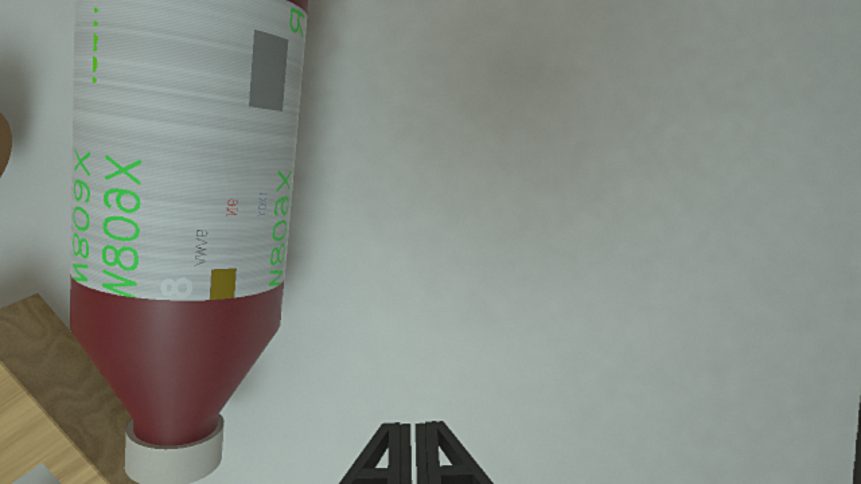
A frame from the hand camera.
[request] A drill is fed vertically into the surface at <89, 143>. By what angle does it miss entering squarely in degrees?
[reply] 33
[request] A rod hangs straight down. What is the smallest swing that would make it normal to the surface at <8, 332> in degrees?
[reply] 90
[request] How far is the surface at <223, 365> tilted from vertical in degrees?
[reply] 38
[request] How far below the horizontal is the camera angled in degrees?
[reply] 79
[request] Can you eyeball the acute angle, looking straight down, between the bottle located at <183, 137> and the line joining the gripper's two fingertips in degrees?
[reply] 82
